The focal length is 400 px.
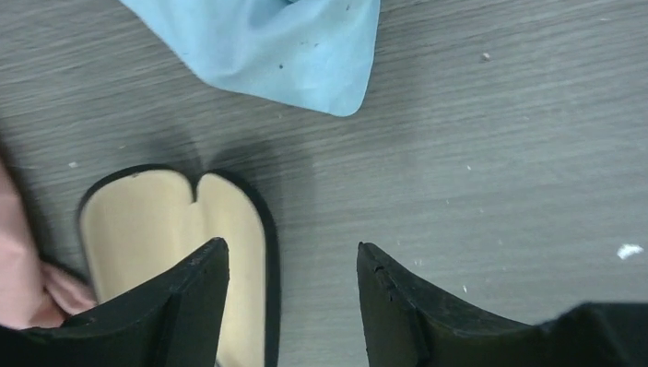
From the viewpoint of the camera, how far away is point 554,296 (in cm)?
23.2

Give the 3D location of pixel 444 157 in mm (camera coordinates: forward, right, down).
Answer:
(200, 59, -13)

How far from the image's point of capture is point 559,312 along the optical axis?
0.237 m

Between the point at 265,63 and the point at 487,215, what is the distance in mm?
136

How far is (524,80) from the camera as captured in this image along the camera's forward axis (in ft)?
0.596

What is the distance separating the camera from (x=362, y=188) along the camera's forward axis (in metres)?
0.213

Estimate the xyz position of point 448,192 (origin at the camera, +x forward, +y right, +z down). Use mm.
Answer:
(209, 63, 5)

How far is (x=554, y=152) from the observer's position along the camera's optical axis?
0.195m

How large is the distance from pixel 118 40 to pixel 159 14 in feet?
0.088

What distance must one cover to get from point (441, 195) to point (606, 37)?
94 mm

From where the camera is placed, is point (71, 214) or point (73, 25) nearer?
point (73, 25)

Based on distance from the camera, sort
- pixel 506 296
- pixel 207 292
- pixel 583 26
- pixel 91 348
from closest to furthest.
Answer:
pixel 91 348
pixel 207 292
pixel 583 26
pixel 506 296

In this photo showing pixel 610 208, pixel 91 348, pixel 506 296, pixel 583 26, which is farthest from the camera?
pixel 506 296

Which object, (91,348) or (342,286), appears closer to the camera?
(91,348)

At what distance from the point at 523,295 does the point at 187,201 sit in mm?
198

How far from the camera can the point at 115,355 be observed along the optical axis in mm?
55

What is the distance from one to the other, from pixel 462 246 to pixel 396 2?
0.130 meters

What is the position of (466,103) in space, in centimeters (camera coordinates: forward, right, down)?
(18.8, 6.5, -3.6)

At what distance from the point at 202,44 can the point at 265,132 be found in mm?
50

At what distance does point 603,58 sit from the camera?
6.88 inches

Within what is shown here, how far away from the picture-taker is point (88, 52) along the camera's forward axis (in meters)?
0.192

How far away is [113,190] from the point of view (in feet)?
0.650

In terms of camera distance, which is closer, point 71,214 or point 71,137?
point 71,137
